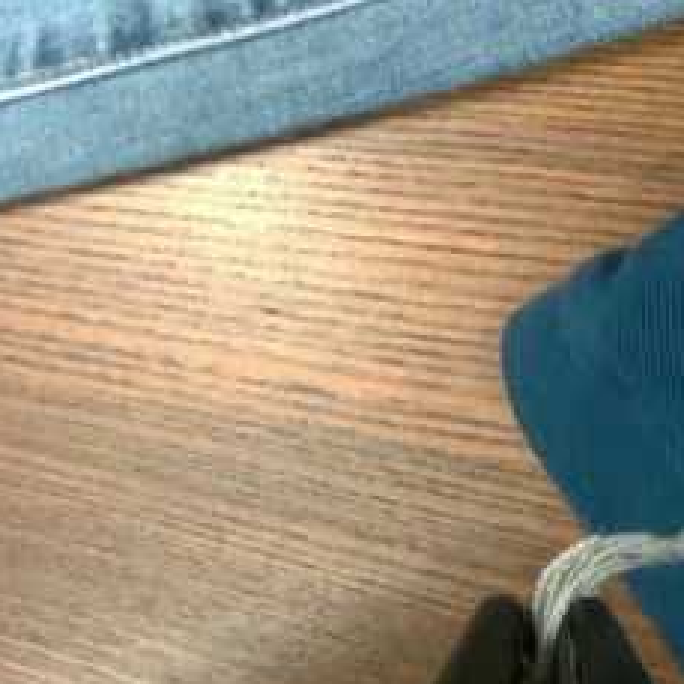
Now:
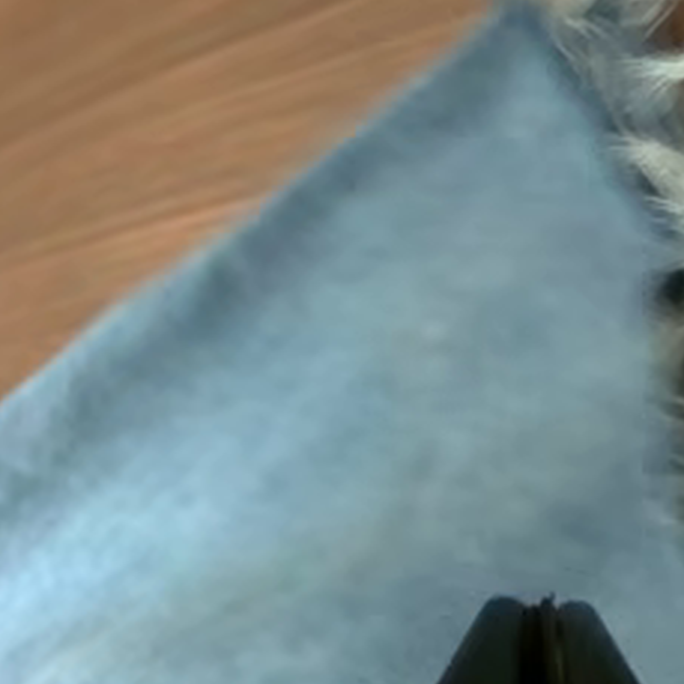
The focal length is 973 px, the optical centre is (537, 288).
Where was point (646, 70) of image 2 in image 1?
out of view
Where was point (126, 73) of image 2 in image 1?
out of view
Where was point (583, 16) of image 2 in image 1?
out of view
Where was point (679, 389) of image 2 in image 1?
out of view
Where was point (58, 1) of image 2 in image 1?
out of view
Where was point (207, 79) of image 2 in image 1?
out of view
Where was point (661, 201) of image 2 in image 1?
out of view
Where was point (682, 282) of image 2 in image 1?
out of view
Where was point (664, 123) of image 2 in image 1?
out of view
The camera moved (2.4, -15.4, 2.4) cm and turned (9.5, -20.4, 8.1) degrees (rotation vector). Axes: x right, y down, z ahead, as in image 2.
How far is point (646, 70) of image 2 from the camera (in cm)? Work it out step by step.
In image 1: out of view, so can't triangulate
Depth ≈ 16.9 cm
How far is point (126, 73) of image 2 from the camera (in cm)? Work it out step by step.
In image 1: out of view, so can't triangulate
Depth ≈ 28.4 cm
